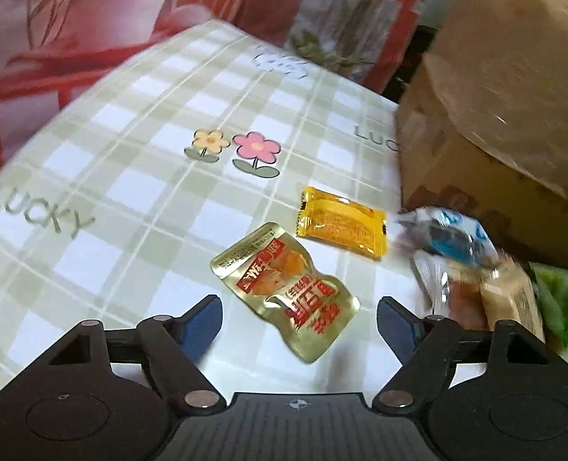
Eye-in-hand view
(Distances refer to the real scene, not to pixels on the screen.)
How far from pixel x=124, y=219 is pixel x=125, y=16?
approx. 13.1 inches
How far from pixel x=316, y=101 is pixel x=396, y=183?
approx. 5.1 inches
How far from pixel x=377, y=5 is pixel x=468, y=169?
approx. 22.4 inches
Is the camera closer to pixel x=316, y=101 than to pixel x=394, y=206? Answer yes or no.
no
What depth does the camera see pixel x=125, y=16 at?
approx. 13.2 inches
Who is nearer to the camera, pixel x=396, y=183 or pixel x=377, y=5?
pixel x=396, y=183
Camera-to-pixel x=468, y=169 range?
approx. 8.5 inches
What distance separates pixel x=124, y=219 from the camera?
approx. 7.5 inches
